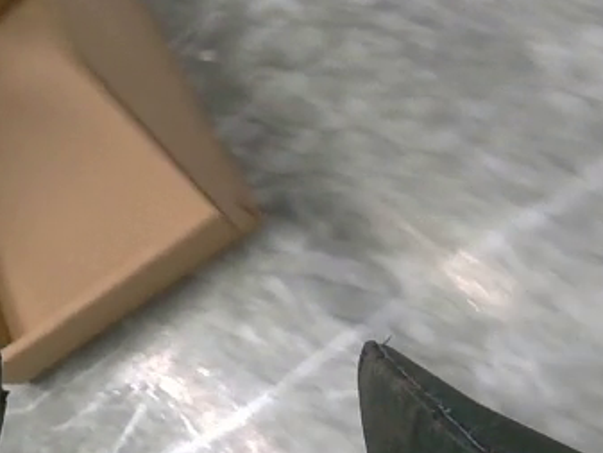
[request] Lateral shift needed to align the end effector with the box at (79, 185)?
A. right: 0.052 m
B. left: 0.052 m
[reply] B.
[request] What's the approach distance from the fingertips to the box?
A. 0.155 m
B. 0.231 m
C. 0.345 m
[reply] A.
